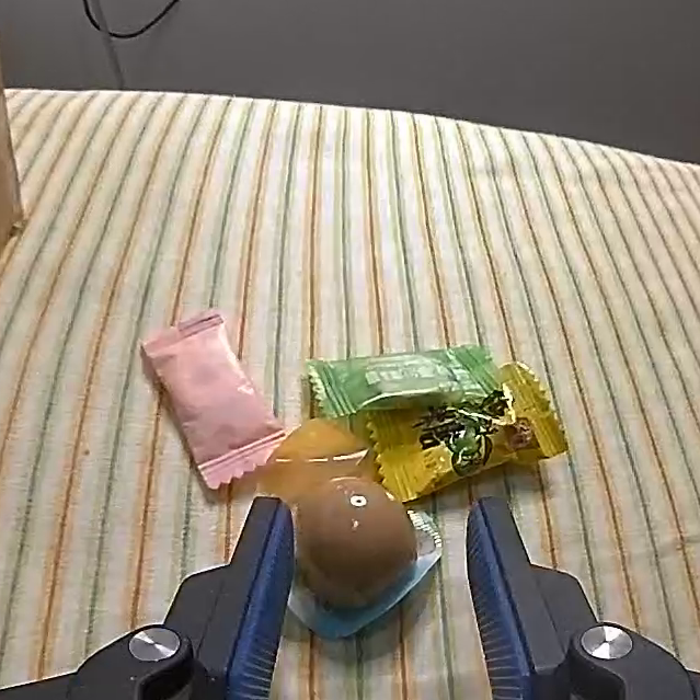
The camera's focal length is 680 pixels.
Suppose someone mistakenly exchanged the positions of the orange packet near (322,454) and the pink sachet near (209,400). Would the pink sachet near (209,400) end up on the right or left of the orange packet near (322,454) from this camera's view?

Right.

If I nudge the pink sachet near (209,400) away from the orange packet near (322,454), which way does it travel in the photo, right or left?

Left.

